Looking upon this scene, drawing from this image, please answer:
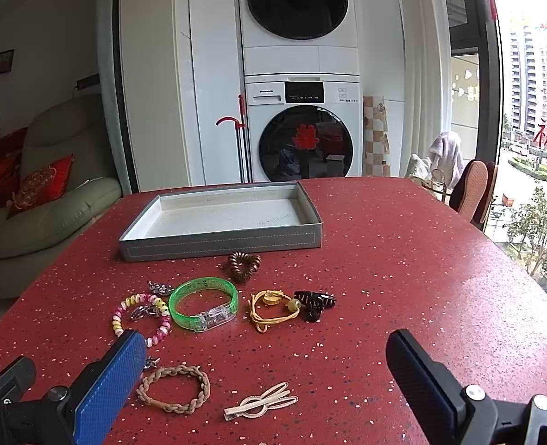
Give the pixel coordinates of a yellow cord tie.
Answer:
[273,309]

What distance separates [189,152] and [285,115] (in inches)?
20.40

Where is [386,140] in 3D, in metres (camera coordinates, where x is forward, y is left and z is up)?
(1.499, -0.647, 0.481)

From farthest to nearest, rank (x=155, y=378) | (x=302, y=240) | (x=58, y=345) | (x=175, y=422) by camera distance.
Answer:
1. (x=302, y=240)
2. (x=58, y=345)
3. (x=155, y=378)
4. (x=175, y=422)

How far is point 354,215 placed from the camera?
1.614 ft

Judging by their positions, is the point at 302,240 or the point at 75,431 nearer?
the point at 75,431

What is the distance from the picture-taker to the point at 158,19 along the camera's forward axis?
3.017 ft

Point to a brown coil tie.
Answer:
[243, 265]

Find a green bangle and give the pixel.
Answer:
(203,310)

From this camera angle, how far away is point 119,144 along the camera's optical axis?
115.2cm

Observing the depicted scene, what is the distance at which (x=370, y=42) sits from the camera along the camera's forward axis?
1355 millimetres

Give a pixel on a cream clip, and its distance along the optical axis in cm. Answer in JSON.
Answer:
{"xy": [261, 402], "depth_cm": 17.9}

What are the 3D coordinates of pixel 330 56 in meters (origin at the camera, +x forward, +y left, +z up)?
(1.253, -0.291, 0.849)

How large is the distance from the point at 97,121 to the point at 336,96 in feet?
4.481

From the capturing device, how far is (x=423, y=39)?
3.237ft

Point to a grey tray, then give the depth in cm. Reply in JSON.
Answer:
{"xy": [222, 244], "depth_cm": 37.8}

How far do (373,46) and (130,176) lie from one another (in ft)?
4.926

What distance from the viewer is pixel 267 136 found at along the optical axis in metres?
1.424

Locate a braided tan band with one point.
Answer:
(174,388)

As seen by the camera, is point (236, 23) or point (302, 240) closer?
point (302, 240)

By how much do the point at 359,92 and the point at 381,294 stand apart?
4.374 feet

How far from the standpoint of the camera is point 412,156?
105.8cm

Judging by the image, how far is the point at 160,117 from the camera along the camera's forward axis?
1.103m
